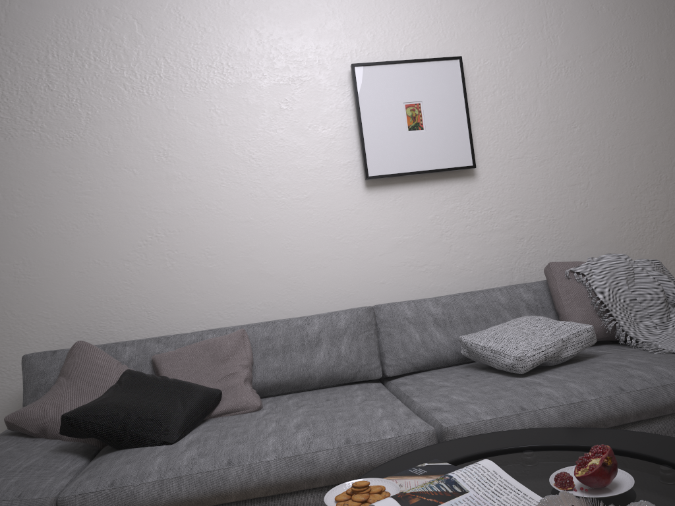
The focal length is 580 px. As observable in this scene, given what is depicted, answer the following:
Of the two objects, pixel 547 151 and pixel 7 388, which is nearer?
pixel 7 388

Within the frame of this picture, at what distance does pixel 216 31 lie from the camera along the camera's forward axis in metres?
2.83

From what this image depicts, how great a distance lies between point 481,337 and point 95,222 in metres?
1.82

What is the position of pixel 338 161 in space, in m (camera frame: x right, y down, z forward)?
(-0.11, -0.46, 2.92)

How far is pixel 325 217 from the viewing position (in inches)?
114

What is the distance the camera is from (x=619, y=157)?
3190 millimetres

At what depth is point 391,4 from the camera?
299 cm

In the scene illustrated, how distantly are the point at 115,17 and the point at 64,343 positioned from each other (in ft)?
5.05

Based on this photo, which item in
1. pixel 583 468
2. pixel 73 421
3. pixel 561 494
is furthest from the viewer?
pixel 73 421

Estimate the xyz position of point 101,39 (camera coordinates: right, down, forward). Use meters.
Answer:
(-1.22, -1.00, 2.74)

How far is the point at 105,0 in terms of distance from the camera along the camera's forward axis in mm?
2745

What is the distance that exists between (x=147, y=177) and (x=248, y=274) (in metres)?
0.65

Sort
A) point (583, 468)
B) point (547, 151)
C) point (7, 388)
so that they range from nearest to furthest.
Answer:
point (583, 468), point (7, 388), point (547, 151)

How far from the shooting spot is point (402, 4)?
300 cm

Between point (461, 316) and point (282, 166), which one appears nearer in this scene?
point (461, 316)

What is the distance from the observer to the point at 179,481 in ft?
5.41

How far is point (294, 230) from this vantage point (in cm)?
287

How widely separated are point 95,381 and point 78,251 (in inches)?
29.8

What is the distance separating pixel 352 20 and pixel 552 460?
234 cm

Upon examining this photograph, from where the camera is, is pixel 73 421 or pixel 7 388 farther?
pixel 7 388

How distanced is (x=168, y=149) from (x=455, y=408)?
1.80 meters

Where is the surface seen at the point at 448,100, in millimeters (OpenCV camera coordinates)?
(444, -777, 2960)

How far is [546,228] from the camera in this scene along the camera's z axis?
311cm
